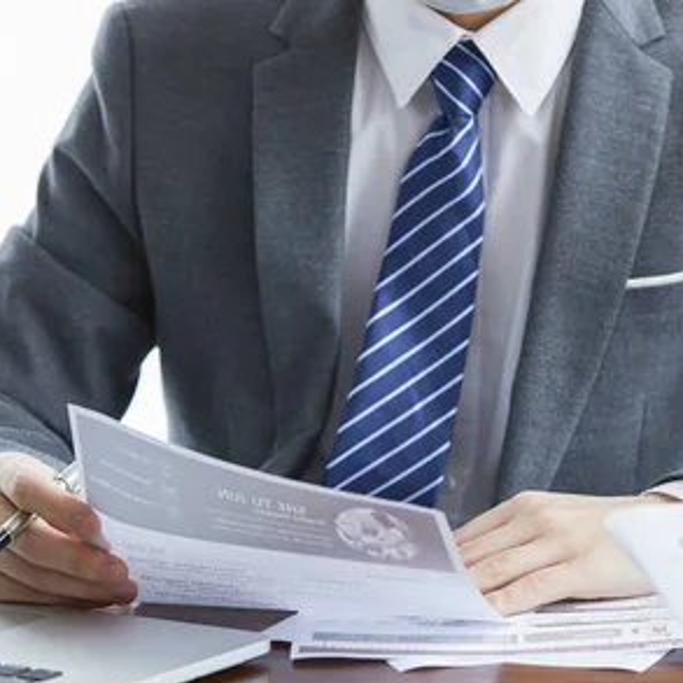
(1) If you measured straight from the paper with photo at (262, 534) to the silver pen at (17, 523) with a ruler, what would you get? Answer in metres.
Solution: 0.15 m
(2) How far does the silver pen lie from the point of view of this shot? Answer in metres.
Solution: 1.62 m
